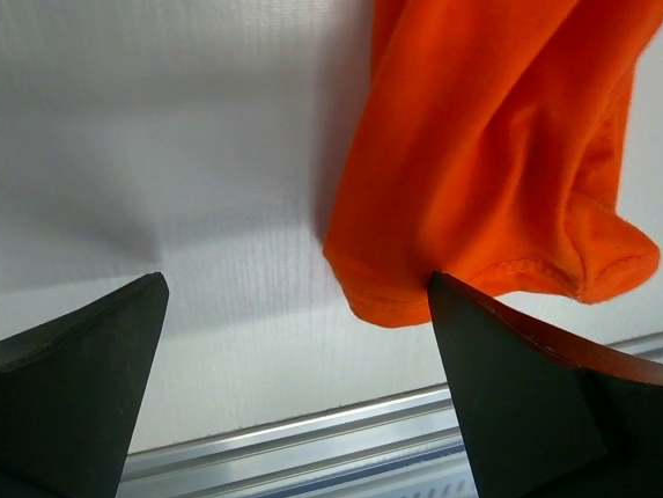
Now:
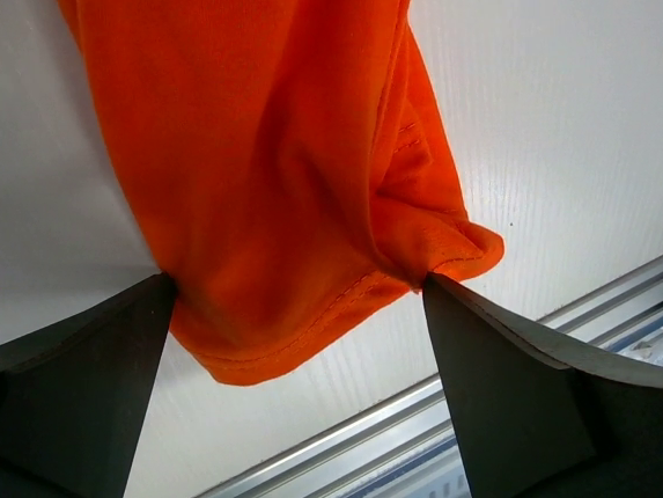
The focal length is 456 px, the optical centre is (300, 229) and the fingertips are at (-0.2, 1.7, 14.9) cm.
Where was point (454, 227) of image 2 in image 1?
[627, 222]
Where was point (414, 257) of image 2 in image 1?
[592, 239]
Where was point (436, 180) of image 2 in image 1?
[602, 179]
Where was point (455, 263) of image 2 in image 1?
[627, 260]
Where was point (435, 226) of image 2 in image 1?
[611, 217]
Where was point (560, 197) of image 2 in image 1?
out of view
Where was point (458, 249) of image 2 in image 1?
[633, 245]
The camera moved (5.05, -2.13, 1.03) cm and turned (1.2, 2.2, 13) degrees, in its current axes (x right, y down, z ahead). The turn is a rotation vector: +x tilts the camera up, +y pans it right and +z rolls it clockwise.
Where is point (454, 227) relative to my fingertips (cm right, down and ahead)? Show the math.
Same point in image 1: (627, 222)
Lens distortion: small
Without the rotation = (627, 222) rotated by (-1.2, -2.2, -13) degrees = (592, 162)
Disparity in x = 592 - 454 = 138 px
Pixels from centre = 592 - 300 = 292 px
Depth = (focal length · move right - pixels from centre · move ahead) / disparity = (456 · 5.05 - 292 · 1.03) / 138 = (2302.8 - 300.76) / 138 = 2002.04 / 138 = 14.5 cm
Right of the camera = (x - centre x) · depth / focal length = (454 - 300) · 14.5 / 456 = 4.9 cm
Down from the camera = (y - centre y) · depth / focal length = (227 - 229) · 14.5 / 456 = -0.1 cm
From the fingertips = (right, down, depth) - fingertips = (4.9, -0.1, 14.5) - (-0.2, 1.7, 14.9) = (5.1, -1.8, -0.4) cm
Between the fingers? no
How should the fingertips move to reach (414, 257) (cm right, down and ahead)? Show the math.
Same point in image 1: (592, 239)
Lens distortion: small
Without the rotation = (592, 239) rotated by (-1.2, -2.2, -13) degrees = (564, 186)
Disparity in x = 564 - 414 = 150 px
Pixels from centre = 564 - 300 = 264 px
Depth = (focal length · move right - pixels from centre · move ahead) / disparity = (456 · 5.05 - 264 · 1.03) / 150 = (2302.8 - 271.92) / 150 = 2030.88 / 150 = 13.5 cm
Right of the camera = (x - centre x) · depth / focal length = (414 - 300) · 13.5 / 456 = 3.4 cm
Down from the camera = (y - centre y) · depth / focal length = (257 - 229) · 13.5 / 456 = 0.8 cm
From the fingertips = (right, down, depth) - fingertips = (3.4, 0.8, 13.5) - (-0.2, 1.7, 14.9) = (3.6, -0.9, -1.4) cm
Between the fingers? maybe
